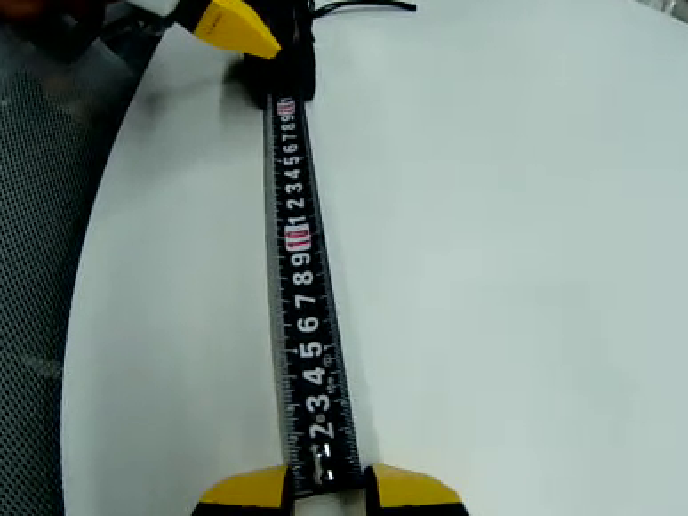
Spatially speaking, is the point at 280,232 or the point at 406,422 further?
the point at 280,232

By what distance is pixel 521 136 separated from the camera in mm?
209

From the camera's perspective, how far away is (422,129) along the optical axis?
21.3 centimetres

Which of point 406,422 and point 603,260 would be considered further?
point 603,260

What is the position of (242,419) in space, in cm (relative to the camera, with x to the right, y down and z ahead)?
(-3.9, 6.2, 13.3)

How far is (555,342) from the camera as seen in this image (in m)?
0.140

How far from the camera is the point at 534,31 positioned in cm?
30.3

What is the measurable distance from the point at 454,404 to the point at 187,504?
0.112 metres

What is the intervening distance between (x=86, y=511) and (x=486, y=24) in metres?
0.474

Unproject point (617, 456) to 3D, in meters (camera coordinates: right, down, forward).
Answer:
(0.117, 0.080, 0.111)

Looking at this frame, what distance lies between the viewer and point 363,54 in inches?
10.55

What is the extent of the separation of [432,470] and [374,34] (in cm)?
32.2

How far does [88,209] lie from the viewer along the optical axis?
0.223 meters

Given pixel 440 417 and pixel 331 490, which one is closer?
pixel 331 490

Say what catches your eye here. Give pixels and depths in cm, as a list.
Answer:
- case (283,66): 21.0 cm
- blade (297,289): 14.1 cm

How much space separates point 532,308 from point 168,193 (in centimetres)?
20.1

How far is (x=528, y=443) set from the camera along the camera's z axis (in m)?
0.120

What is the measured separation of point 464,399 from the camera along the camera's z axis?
5.19 inches
